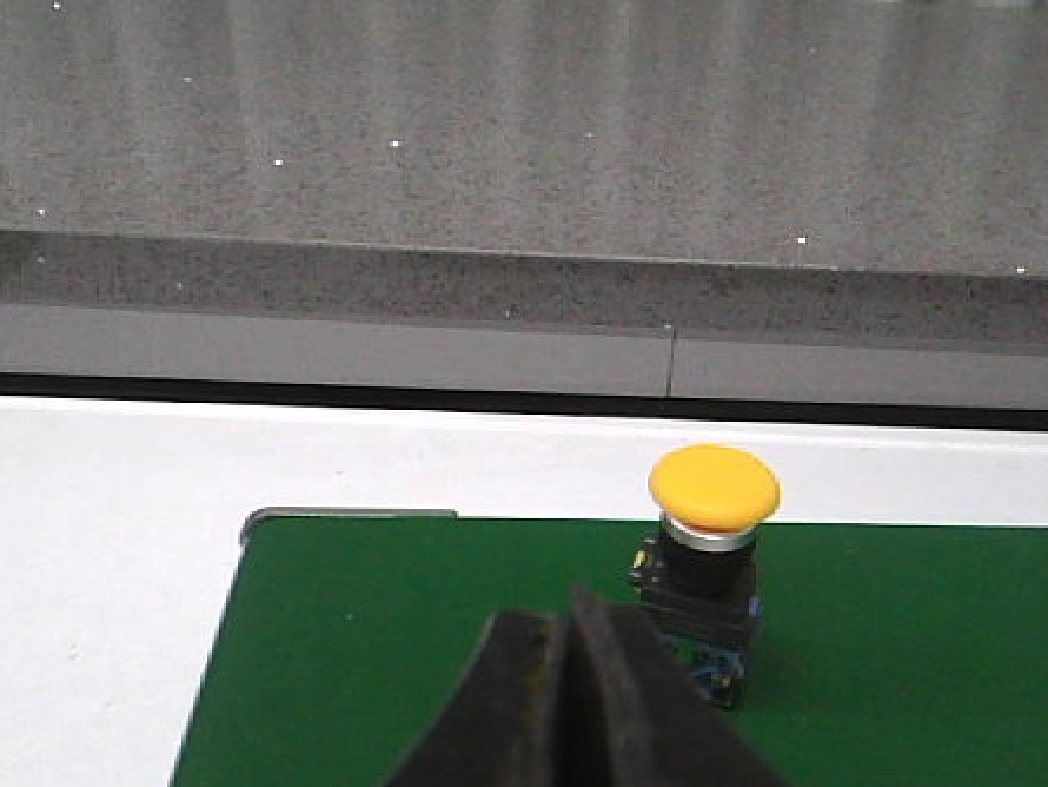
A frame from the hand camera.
In reality, the yellow button is 4 cm wide.
